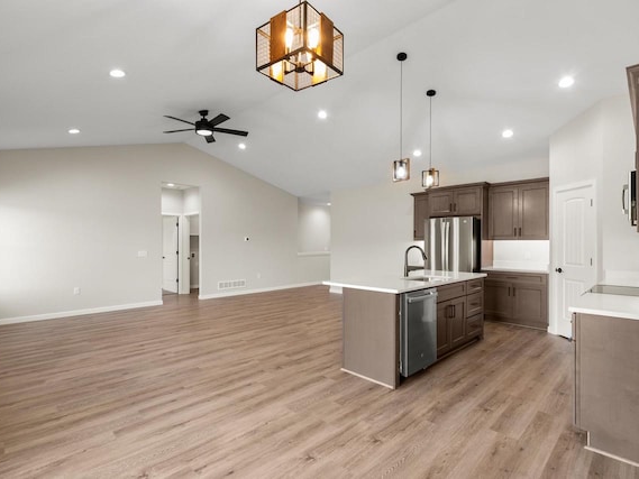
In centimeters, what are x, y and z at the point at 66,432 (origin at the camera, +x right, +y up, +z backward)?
(-180, -137, -242)

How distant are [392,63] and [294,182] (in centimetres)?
494

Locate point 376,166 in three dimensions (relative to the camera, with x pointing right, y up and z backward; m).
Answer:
(1.17, 1.51, -7.30)

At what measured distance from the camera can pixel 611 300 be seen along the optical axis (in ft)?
8.65

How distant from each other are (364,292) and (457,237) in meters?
3.22

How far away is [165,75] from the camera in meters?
3.76

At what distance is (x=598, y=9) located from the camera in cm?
318

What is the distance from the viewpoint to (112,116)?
4.81 meters

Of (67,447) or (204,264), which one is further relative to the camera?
(204,264)

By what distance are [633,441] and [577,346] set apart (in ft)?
1.90

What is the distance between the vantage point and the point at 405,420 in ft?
8.67

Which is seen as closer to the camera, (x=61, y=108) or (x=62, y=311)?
(x=61, y=108)

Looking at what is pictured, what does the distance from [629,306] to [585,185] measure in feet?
9.12

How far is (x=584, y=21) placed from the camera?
330cm

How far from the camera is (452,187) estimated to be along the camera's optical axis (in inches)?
251

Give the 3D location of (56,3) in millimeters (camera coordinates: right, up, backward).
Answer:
(-1737, 1557, -2250)

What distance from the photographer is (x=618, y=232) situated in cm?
416

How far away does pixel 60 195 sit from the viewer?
6.12m

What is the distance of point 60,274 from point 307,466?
613 centimetres

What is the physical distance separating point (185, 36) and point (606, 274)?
508 centimetres

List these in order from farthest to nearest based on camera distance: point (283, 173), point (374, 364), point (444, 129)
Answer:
1. point (283, 173)
2. point (444, 129)
3. point (374, 364)

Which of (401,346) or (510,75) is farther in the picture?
(510,75)

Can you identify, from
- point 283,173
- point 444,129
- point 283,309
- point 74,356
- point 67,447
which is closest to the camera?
point 67,447
